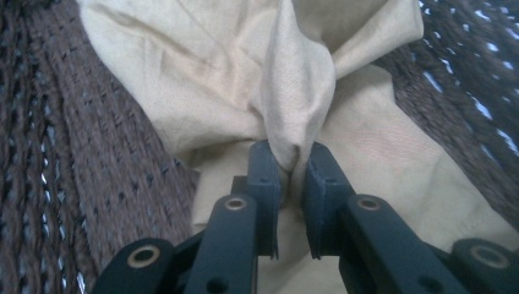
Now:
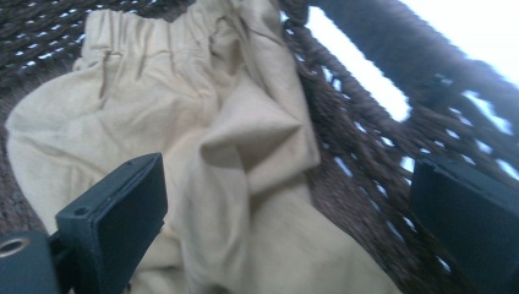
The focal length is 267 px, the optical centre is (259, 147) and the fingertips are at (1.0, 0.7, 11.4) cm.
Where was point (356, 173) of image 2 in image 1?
[450, 88]
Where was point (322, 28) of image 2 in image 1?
out of view
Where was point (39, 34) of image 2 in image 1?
out of view
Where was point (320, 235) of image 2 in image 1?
[405, 139]
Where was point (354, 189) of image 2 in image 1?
[445, 106]
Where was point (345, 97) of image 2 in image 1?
out of view
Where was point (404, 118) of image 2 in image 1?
out of view
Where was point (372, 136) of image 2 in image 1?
[502, 24]
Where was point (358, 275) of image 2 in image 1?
[442, 184]
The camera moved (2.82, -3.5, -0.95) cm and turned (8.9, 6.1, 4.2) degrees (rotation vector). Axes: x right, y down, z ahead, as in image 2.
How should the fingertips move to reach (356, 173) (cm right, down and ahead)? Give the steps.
Same point in image 1: (450, 88)
Lens distortion: small
With the camera's turn undone = (450, 88) rotated by (-8.9, -6.1, -4.2) degrees = (403, 121)
Disparity in y = 121 - 173 = -52 px
Pixels from centre = 121 - 147 = -26 px
Depth = (focal length * move down - pixels from centre * move ahead) / disparity = (267 * (-3.5) - (-26) * (-0.95)) / (-52) = (-934.5 - 24.7) / (-52) = -959.2 / (-52) = 18.4 cm
Right of the camera = (x - centre x) * depth / focal length = (356 - 259) * 18.4 / 267 = 6.7 cm
Down from the camera = (y - centre y) * depth / focal length = (173 - 147) * 18.4 / 267 = 1.8 cm
From the fingertips = (right, down, depth) - fingertips = (6.7, 1.8, 18.4) - (1.0, 0.7, 11.4) = (5.7, 1.1, 7.0) cm
If I closed now, would that point be between the fingertips? no
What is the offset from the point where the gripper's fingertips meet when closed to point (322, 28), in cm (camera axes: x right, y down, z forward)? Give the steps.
Same point in image 1: out of view, so can't triangulate
Depth ≈ 14.4 cm
Right of the camera = (x - centre x) * depth / focal length = (322 - 259) * 14.4 / 267 = 3.4 cm
Down from the camera = (y - centre y) * depth / focal length = (28 - 147) * 14.4 / 267 = -6.4 cm
From the fingertips = (right, down, depth) - fingertips = (3.4, -6.4, 14.4) - (1.0, 0.7, 11.4) = (2.4, -7.1, 3.0) cm
If I closed now, would that point be between the fingertips? no
